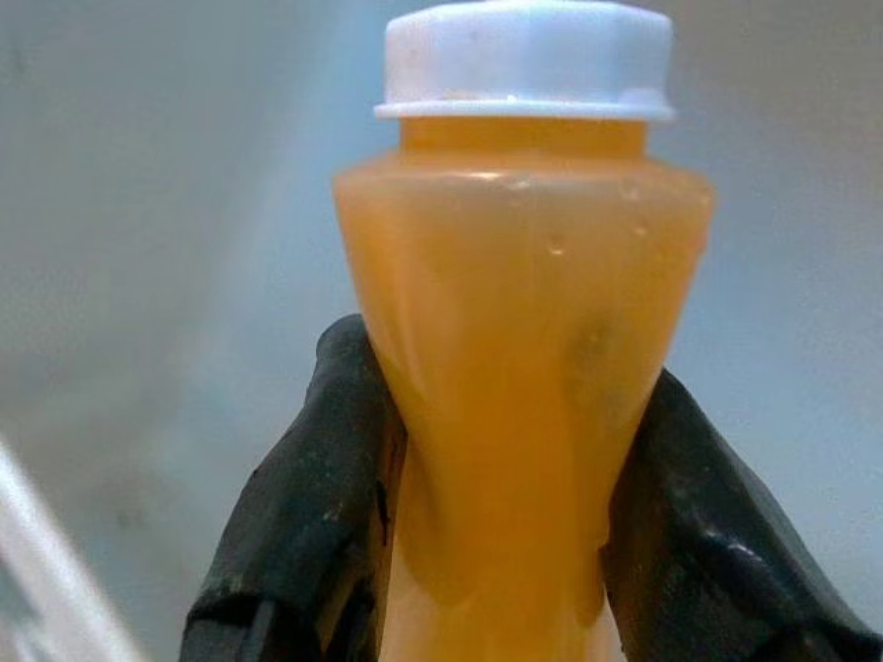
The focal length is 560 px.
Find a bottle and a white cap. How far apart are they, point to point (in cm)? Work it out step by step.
Bottle: at (526, 248), depth ≈ 5.5 cm
White cap: at (494, 58), depth ≈ 5.7 cm
Offset across the image ≈ 2.0 cm
Depth offset = 5.7 - 5.5 = 0.2 cm
Total distance = sqrt(offset across the image^2 + depth offset^2) = sqrt(2.0^2 + 0.2^2) = 2.0 cm
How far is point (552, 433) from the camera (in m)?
0.061
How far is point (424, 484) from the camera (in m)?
0.069
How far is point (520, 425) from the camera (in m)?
0.061
